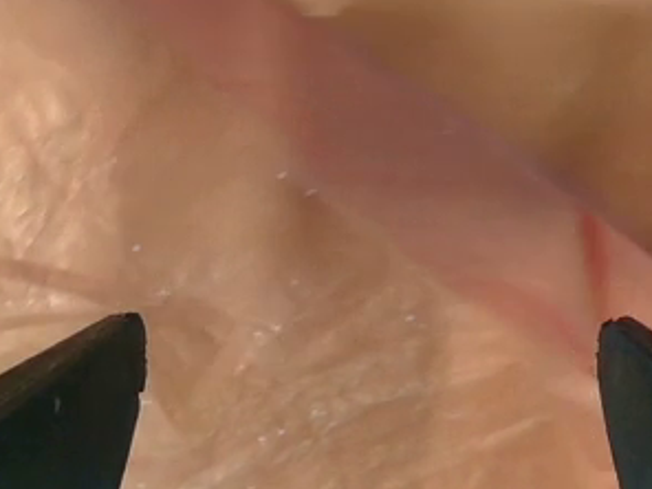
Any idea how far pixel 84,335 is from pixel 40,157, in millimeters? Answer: About 52 millimeters
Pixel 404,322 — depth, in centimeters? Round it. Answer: About 20 centimeters
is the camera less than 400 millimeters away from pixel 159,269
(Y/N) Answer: Y
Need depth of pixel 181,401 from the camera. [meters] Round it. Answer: About 0.20 meters
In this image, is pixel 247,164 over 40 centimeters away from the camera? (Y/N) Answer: N
